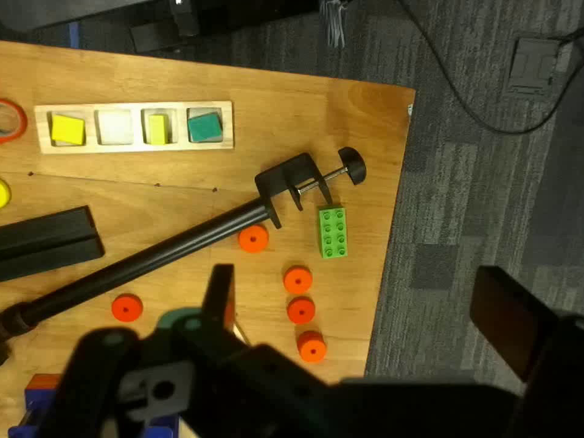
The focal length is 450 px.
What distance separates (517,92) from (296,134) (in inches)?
48.25

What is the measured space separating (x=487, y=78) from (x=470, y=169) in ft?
0.951

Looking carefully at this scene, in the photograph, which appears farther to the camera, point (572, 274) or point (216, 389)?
point (572, 274)

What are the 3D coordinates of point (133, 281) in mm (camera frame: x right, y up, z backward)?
(-200, -79, -553)

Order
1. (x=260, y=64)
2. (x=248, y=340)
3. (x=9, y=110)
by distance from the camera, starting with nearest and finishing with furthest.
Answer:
(x=9, y=110)
(x=248, y=340)
(x=260, y=64)

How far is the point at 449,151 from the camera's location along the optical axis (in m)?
1.495

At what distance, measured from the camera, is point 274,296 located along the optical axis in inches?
23.03

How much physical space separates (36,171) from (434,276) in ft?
4.595

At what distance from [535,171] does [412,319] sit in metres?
0.662

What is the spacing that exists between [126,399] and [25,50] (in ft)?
1.647

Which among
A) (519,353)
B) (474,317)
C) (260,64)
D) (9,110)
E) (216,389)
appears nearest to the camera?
(216,389)

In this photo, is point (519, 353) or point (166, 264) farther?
point (166, 264)

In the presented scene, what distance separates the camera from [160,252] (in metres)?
0.509

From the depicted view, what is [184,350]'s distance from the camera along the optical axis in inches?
4.19

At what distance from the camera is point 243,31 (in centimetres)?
129.9

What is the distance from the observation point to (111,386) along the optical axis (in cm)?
8.9

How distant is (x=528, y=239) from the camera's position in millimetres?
1628

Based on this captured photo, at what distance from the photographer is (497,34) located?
1.415m

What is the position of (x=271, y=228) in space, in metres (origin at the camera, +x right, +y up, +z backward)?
(-0.027, -0.012, -0.559)

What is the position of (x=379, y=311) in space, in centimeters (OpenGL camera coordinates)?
(31.6, -33.6, -162.8)

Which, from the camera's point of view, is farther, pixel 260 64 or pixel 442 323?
pixel 442 323

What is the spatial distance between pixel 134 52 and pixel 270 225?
0.903m

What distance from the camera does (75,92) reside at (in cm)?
48.6
